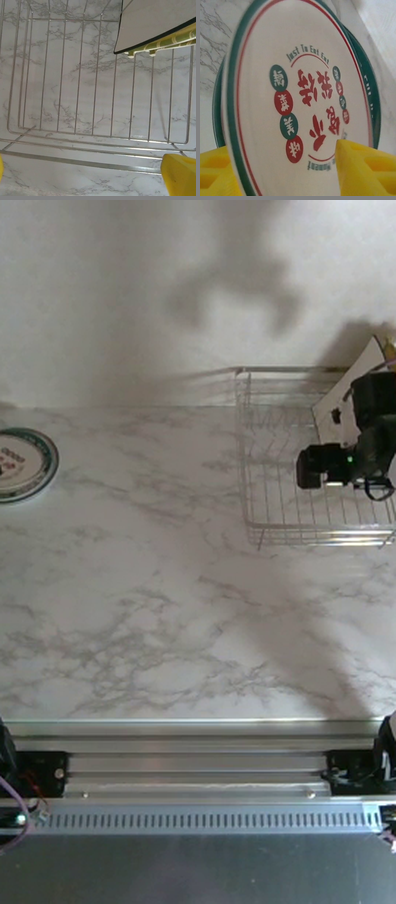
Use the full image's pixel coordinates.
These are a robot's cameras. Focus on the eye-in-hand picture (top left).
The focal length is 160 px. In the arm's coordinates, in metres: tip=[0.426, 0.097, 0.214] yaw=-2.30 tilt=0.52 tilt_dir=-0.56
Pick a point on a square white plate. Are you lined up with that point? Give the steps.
Square white plate: pixel (154, 24)
Spot straight below the gripper: (92, 128)
Gap right in the picture ≈ 0.078 m
Gap up in the picture ≈ 0.134 m
Picture right, in the arm's axes = (cos(yaw), sin(yaw)) = (cos(-2.30), sin(-2.30)) = (-0.666, -0.746)
Picture up, in the arm's axes = (-sin(yaw), cos(yaw)) = (0.746, -0.666)
Move = gap right × picture right + gap up × picture up = 0.078 × (-0.666, -0.746) + 0.134 × (0.746, -0.666) = (0.048, -0.147) m
New position = tip + move = (0.426, 0.097) + (0.048, -0.147) = (0.474, -0.050) m
Length of the move = √(0.048² + (-0.147)²) = 0.155 m
Lined up (within 0.02 m)? 0.155 ≥ 0.02, so no
